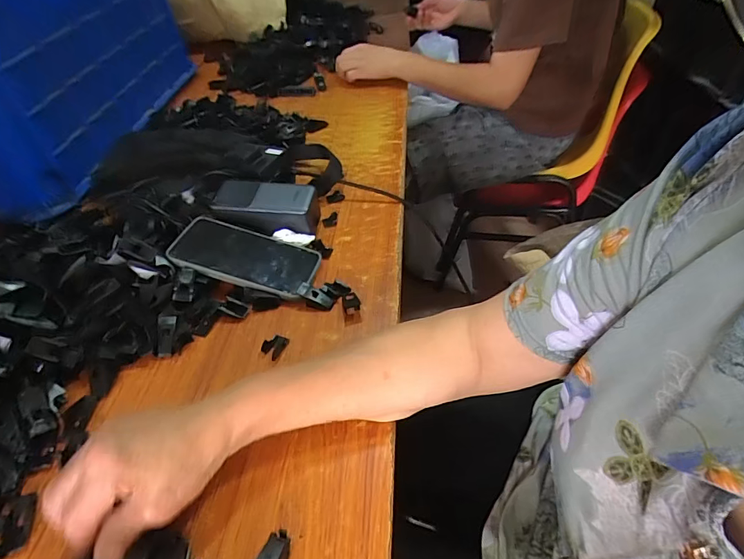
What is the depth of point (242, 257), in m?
0.48
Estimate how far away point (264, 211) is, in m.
0.51
